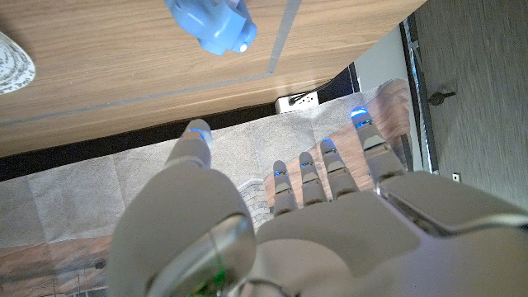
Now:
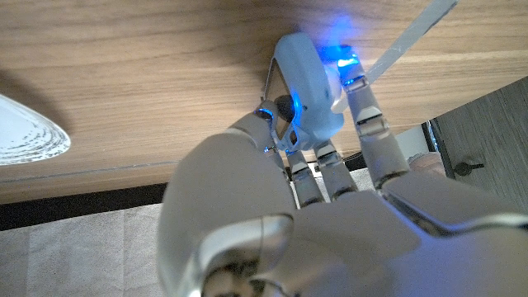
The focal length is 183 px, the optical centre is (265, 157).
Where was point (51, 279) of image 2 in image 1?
[61, 216]
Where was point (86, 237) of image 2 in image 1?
[82, 180]
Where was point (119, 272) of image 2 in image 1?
[120, 206]
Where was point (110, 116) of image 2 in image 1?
[65, 38]
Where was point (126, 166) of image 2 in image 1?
[100, 104]
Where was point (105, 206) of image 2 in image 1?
[93, 153]
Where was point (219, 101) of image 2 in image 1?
[165, 16]
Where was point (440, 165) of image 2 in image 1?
[405, 91]
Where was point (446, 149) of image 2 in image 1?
[424, 80]
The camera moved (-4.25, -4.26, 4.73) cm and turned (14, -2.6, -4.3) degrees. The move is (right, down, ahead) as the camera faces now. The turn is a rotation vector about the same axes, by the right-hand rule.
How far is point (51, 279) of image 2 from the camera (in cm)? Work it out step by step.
Match in image 1: (61, 216)
Lens distortion: small, but non-square pixels can throw off triangulation
Depth by eye ≈ 47.8 cm
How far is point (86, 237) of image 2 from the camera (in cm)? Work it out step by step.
Match in image 1: (82, 180)
Lens distortion: small, but non-square pixels can throw off triangulation
Depth by eye ≈ 50.3 cm
